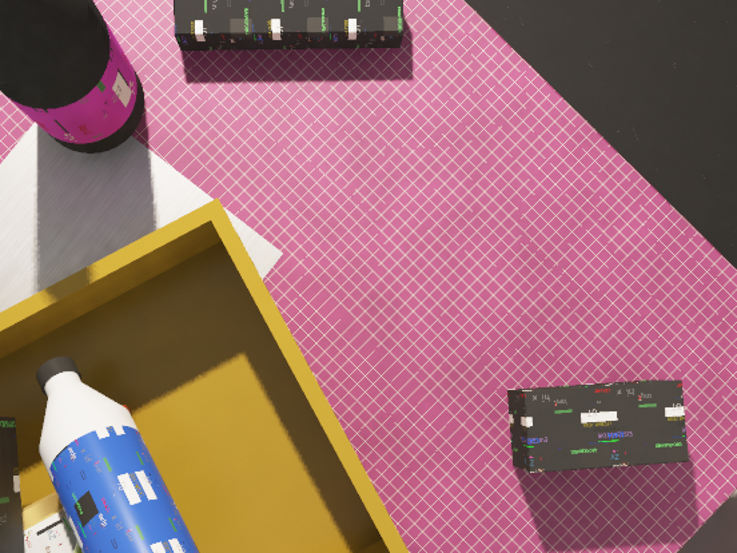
[request] So how far away from us is the box located at x=597, y=425 in this picture (mm)? A rough figure will do. Digits only.
[reply] 854
[request] How far is the spot at pixel x=417, y=210 located from the bottle located at x=43, y=43 (mm)? A rough figure will do. Digits only.
[reply] 360
[request] Give me the depth of the bottle located at x=43, y=43. (Unit: mm) A rough figure will do. Digits only.
[reply] 686
